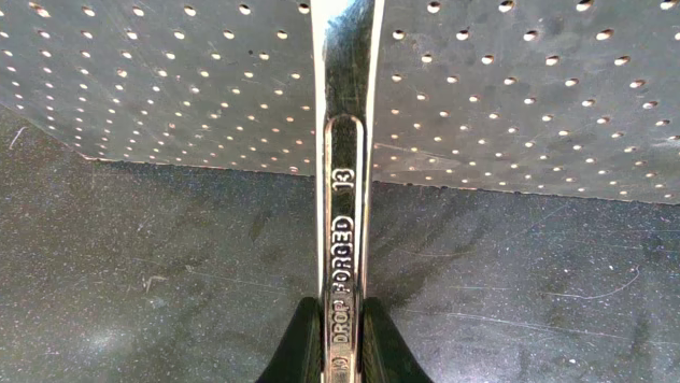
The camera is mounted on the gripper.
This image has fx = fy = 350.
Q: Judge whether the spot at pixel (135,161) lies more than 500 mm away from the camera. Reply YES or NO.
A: NO
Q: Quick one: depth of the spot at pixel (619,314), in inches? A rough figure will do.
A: Around 9 in
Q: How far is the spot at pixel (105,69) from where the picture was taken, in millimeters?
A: Around 198 mm
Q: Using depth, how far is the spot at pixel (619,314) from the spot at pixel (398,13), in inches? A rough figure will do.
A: Around 9 in
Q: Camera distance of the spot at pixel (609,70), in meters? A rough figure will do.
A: Around 0.15 m
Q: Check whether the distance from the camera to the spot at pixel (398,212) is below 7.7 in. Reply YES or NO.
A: NO
